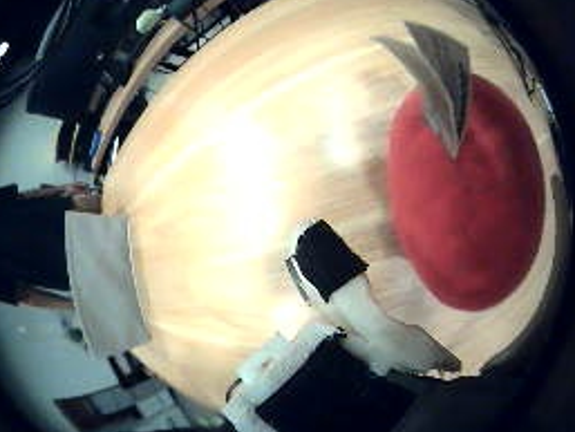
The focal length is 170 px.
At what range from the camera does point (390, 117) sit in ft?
0.400

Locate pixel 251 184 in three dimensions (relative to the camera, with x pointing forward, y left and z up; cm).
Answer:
(17.1, 3.7, 3.3)

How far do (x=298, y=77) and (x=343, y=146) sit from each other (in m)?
0.098

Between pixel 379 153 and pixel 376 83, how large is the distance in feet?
0.239

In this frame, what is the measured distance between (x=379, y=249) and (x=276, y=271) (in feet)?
0.309

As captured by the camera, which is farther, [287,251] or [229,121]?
[229,121]

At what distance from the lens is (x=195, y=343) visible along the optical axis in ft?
0.681

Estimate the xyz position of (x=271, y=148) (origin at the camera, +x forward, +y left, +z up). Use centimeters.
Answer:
(16.3, 1.5, 6.8)

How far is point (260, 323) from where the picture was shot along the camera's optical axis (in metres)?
0.165

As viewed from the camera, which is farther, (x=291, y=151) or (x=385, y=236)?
(x=291, y=151)

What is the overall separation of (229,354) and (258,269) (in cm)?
14.6

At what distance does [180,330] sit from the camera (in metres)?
0.223

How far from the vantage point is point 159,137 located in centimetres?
25.4

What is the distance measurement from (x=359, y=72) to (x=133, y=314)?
576 mm

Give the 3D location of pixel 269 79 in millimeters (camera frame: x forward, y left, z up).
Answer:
(165, 16, 163)

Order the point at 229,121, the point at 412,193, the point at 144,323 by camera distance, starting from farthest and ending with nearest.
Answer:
1. the point at 144,323
2. the point at 229,121
3. the point at 412,193

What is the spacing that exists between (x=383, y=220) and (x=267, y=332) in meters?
0.161

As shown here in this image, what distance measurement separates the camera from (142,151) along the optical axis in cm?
28.8

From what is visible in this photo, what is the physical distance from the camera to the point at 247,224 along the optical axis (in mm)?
173

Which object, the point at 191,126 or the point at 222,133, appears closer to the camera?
the point at 222,133

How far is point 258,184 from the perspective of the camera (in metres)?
0.168

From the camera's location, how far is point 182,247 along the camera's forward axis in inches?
8.46

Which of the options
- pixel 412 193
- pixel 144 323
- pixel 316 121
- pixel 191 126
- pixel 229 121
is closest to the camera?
pixel 412 193
